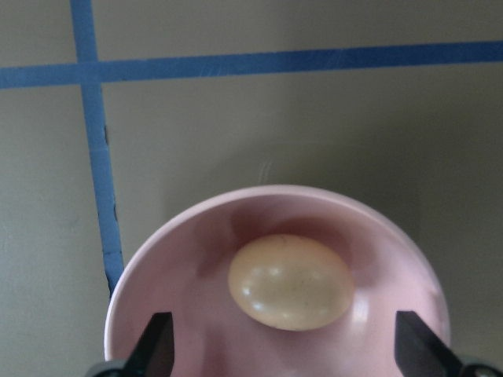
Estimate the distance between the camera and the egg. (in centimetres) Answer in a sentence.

The photo places the egg at a depth of 15.8 centimeters.

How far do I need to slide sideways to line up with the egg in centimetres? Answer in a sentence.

Lining my fingers up with the egg takes a sideways move of 0.3 centimeters right.

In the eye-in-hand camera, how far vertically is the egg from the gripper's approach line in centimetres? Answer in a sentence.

To line the gripper up with the egg in its own frame, it must move 1.8 centimeters up.

